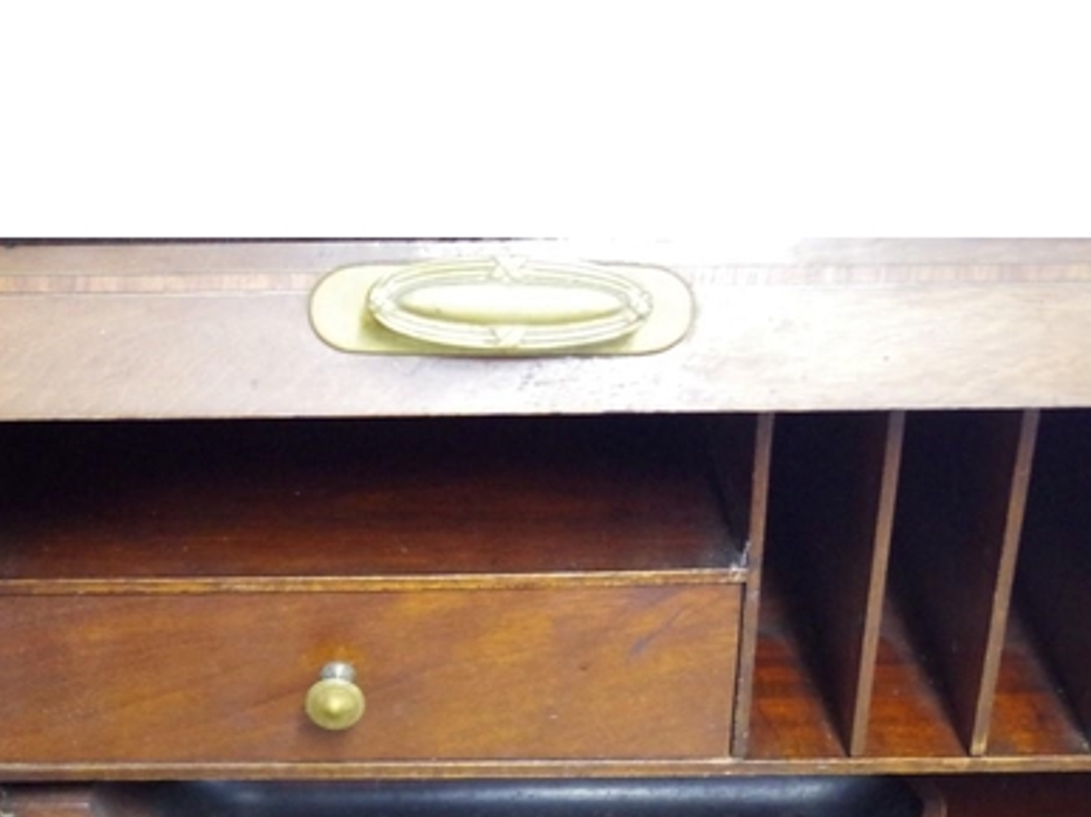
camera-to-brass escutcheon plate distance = 82.0 cm
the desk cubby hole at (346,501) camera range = 91.0 cm
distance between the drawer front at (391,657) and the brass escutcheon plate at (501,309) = 11.1 cm
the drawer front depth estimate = 88.2 cm
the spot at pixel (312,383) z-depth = 82.2 cm
